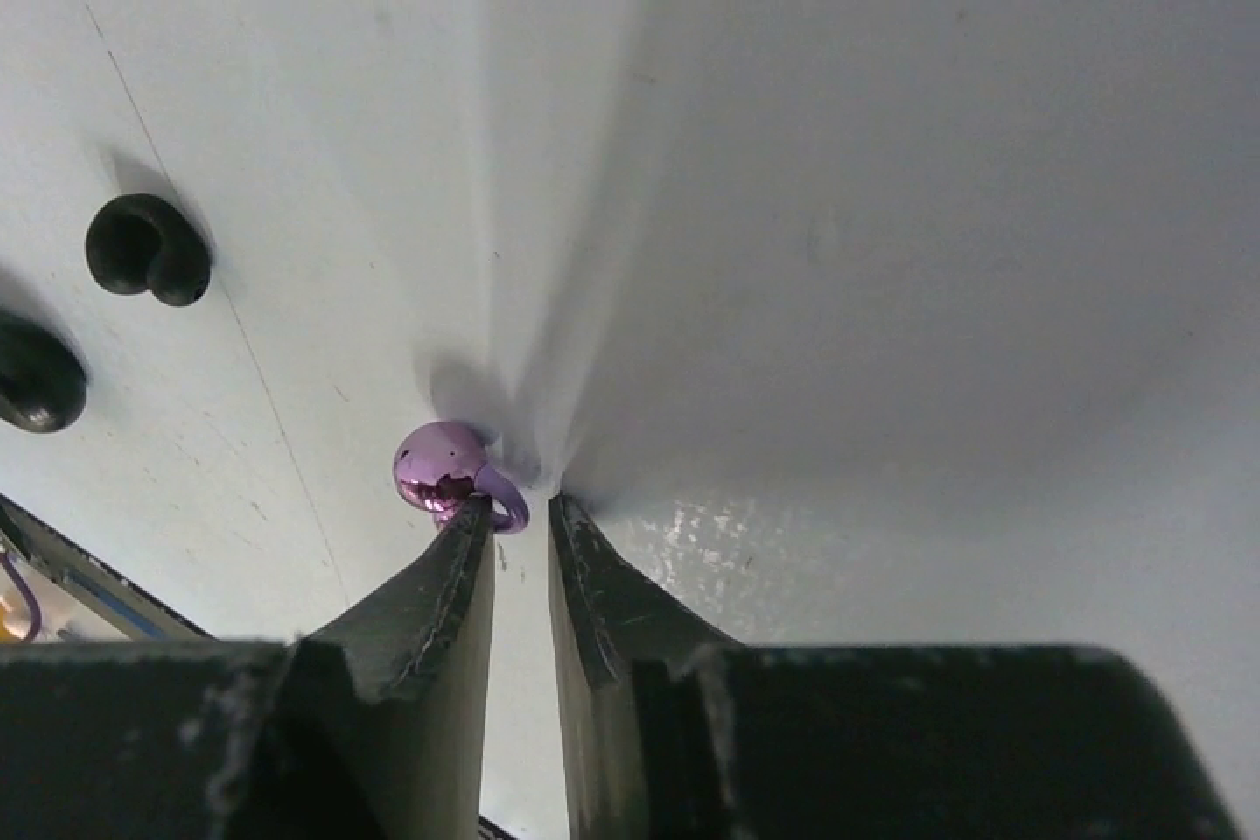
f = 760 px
Moving the glossy pink-lilac earbud @ x=443, y=471 toward the black earbud @ x=144, y=244: up or down, as seen in the picture?
A) up
B) down

A

Would a person carrying the glossy pink-lilac earbud @ x=443, y=471 over to the black earbud @ x=144, y=244 have to move it toward the right or the left side of the photo?
A) left
B) right

A

Looking at this image, is the black earbud @ x=144, y=244 narrow enough for a gripper whose fingers open to 0.01 metres?
A) No
B) Yes

A

